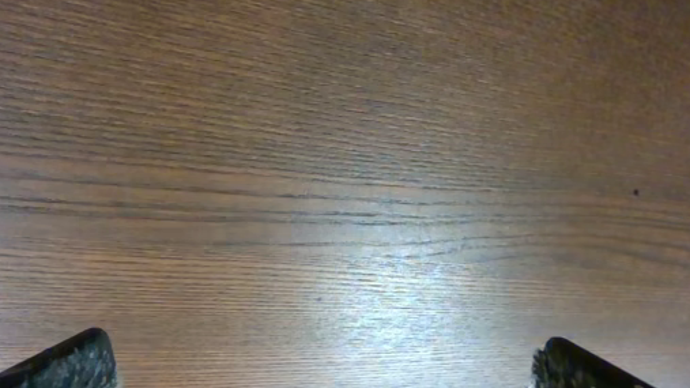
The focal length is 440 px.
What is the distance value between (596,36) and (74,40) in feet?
0.61

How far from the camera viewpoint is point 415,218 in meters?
0.19

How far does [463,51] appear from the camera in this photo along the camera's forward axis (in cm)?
16.1

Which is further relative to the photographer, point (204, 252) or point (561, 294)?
point (561, 294)

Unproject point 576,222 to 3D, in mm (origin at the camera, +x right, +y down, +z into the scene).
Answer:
(114, 14, 219)

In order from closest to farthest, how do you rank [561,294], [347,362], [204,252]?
[204,252], [347,362], [561,294]

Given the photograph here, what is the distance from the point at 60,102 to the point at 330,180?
8.9 cm

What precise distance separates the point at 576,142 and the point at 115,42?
184 mm

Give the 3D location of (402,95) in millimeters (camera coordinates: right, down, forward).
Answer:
(21, -35, 161)

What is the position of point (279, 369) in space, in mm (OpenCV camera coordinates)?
(-30, 80, 200)

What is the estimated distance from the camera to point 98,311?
159 mm

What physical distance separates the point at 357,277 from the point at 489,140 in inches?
3.11

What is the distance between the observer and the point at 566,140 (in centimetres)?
19.5

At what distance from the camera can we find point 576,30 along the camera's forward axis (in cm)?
17.2

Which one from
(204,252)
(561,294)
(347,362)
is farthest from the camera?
(561,294)

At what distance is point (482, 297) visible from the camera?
0.22 meters

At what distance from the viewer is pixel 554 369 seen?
0.09 m

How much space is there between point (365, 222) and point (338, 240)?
0.01 meters

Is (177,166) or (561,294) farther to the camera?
(561,294)

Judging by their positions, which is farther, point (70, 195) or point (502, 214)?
point (502, 214)

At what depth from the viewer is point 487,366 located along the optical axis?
9.78 inches

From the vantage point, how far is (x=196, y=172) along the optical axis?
149 mm

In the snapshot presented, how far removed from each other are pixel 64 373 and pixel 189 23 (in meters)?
0.10
